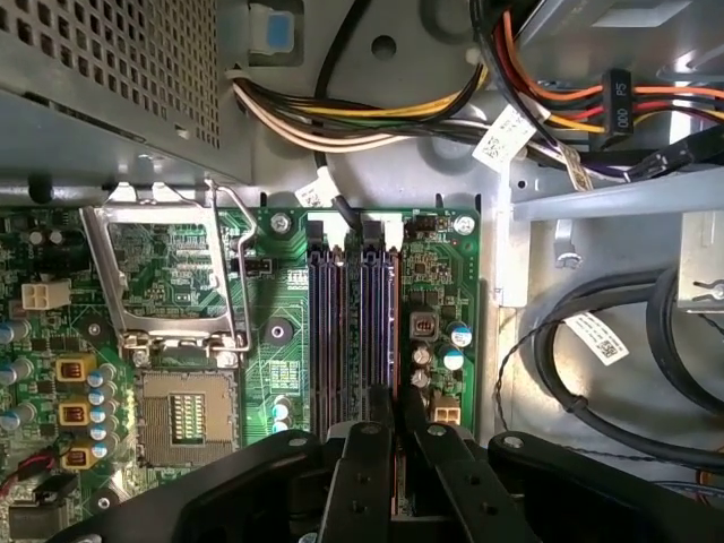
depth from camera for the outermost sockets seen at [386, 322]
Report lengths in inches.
6.3 inches.

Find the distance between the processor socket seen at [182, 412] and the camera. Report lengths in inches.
7.2 inches.

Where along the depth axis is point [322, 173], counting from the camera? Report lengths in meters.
0.173 meters.

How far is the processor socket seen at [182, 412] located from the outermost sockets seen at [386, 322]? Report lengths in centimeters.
9.4 centimeters.

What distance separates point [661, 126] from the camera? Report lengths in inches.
6.9 inches.

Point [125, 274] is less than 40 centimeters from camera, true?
Yes.

